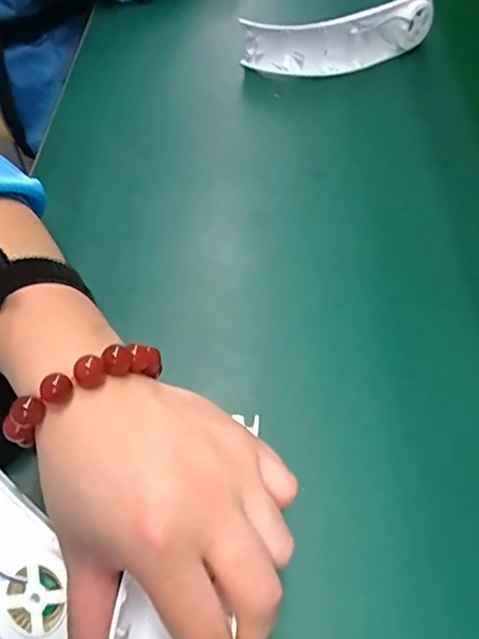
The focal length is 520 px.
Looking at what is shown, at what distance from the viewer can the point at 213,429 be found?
0.772 ft

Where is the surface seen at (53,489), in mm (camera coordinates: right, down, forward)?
(-79, 72, 219)

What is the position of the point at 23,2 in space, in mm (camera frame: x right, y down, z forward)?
(-289, -424, 679)

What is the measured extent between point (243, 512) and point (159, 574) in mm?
41

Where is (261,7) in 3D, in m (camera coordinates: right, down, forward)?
(0.026, -0.375, 0.620)

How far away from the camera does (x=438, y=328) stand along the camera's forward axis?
1.667 ft

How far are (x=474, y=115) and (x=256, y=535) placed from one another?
43.4cm

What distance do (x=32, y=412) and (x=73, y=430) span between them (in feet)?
0.067

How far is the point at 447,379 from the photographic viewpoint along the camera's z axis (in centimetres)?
51.1

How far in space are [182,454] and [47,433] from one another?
0.059m

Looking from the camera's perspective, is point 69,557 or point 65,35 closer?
point 69,557

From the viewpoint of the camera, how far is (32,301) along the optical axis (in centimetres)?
24.7

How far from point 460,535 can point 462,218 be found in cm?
27.9

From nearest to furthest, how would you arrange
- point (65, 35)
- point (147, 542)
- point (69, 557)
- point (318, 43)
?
1. point (147, 542)
2. point (69, 557)
3. point (318, 43)
4. point (65, 35)

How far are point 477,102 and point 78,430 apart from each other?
17.72 inches

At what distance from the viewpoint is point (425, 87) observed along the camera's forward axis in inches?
19.95

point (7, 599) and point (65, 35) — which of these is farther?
point (65, 35)

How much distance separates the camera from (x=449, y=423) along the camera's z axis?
50.4 cm

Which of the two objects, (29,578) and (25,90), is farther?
(25,90)

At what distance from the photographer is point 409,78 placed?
1.683ft

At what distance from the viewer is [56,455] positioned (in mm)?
219

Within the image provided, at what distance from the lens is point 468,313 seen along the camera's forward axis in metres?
0.480

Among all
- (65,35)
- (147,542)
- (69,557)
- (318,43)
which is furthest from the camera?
(65,35)
